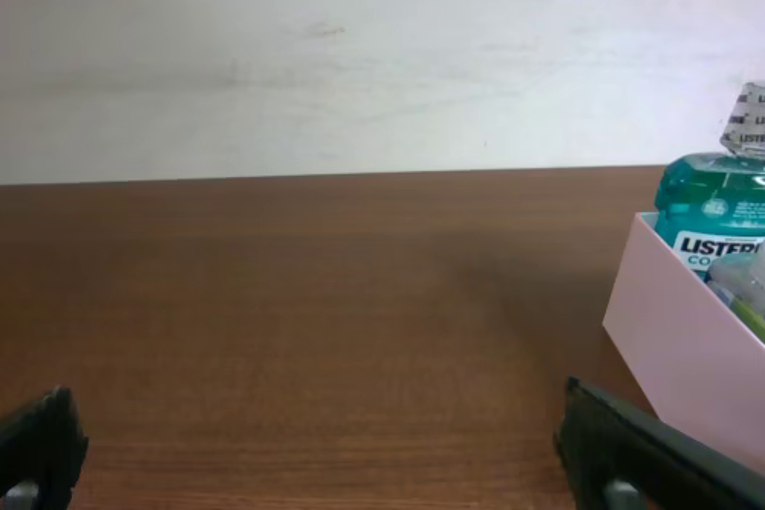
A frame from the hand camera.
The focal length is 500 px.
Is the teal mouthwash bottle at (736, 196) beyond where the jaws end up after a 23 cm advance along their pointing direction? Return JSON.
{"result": false}
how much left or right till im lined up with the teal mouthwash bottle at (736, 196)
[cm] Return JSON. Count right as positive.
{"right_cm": 22.1}
